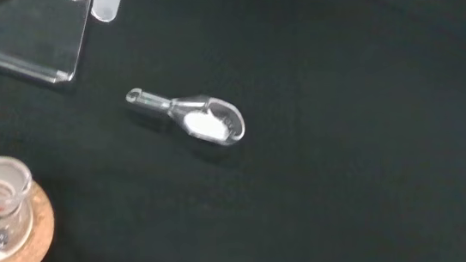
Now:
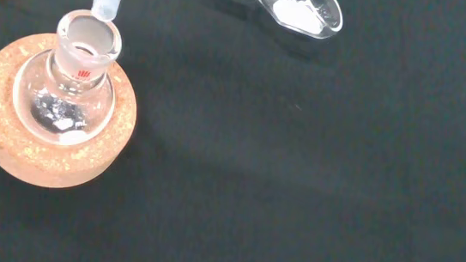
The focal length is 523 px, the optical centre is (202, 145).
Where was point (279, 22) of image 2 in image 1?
[189, 133]
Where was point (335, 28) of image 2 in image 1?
[238, 136]
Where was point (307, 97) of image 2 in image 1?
[215, 197]
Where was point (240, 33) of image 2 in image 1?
[155, 144]
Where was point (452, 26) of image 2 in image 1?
[346, 123]
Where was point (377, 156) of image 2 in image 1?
[278, 246]
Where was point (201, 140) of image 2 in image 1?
[117, 243]
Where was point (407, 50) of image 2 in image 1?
[305, 148]
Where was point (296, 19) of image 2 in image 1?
[204, 128]
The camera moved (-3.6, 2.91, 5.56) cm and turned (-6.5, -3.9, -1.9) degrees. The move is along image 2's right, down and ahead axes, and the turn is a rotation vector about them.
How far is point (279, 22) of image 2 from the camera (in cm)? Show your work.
In image 1: (189, 133)
Lens distortion: small
With the camera's turn undone = (189, 133) rotated by (6.5, 3.9, 1.9) degrees = (226, 73)
Shift in x = 226 − 279 = -53 px
Pixels from centre = 226 − 202 = 24 px
Depth = (focal length × move right − pixels from centre × move ahead) ÷ shift = (523 × (-3.6) − 24 × 5.56) ÷ (-53) = (-1882.8 − 133.44) ÷ (-53) = -2016.24 ÷ (-53) = 38.0 cm
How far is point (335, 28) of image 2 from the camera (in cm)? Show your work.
In image 1: (238, 136)
Lens distortion: small
With the camera's turn undone = (238, 136) rotated by (6.5, 3.9, 1.9) degrees = (276, 78)
Shift in x = 276 − 335 = -59 px
Pixels from centre = 276 − 202 = 74 px
Depth = (focal length × move right − pixels from centre × move ahead) ÷ shift = (523 × (-3.6) − 74 × 5.56) ÷ (-59) = (-1882.8 − 411.44) ÷ (-59) = -2294.24 ÷ (-59) = 38.9 cm
